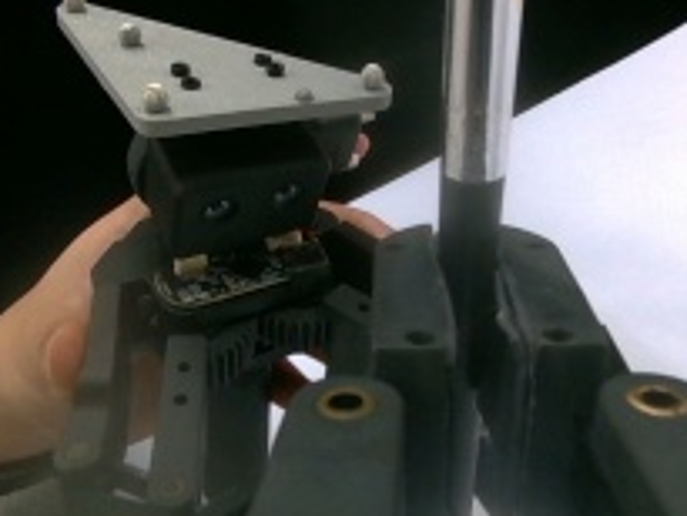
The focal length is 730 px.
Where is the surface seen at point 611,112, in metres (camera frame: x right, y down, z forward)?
(0.182, -0.099, 0.478)

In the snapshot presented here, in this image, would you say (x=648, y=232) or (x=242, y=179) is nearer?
(x=242, y=179)

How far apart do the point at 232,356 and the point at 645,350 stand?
192mm

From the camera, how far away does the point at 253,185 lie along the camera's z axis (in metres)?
0.188

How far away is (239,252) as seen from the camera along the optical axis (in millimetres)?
204

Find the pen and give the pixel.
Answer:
(477, 95)

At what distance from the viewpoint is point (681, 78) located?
1.550 ft

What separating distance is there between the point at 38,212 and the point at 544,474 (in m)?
1.158

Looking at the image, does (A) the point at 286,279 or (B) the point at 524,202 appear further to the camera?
(B) the point at 524,202

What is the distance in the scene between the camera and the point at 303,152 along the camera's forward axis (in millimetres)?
192

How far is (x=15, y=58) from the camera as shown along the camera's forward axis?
1.032 meters

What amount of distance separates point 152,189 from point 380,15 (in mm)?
1002

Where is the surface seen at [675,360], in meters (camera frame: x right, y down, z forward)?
(0.137, 0.042, 0.292)

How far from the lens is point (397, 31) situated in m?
1.133

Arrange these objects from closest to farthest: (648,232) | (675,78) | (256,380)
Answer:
(256,380) → (648,232) → (675,78)

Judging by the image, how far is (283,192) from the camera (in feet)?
0.646

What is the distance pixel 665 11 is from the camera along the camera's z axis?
1.240m

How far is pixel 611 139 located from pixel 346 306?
1.035 feet
